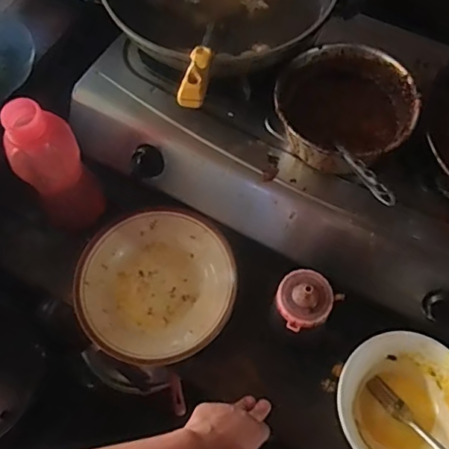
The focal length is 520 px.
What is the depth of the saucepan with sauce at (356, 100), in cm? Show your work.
Endpoints: (273, 107), (421, 107)
Actual span ≈ 18.6 cm
Span in the image = 421 - 273 = 148 px
Depth = focal length × actual span / span in the image = 520 × 18.6 / 148 = 65.4 cm
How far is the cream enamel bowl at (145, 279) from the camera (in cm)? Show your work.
Endpoints: (73, 288), (237, 288)
Actual span ≈ 22.2 cm
Span in the image = 237 - 73 = 164 px
Depth = focal length × actual span / span in the image = 520 × 22.2 / 164 = 70.4 cm
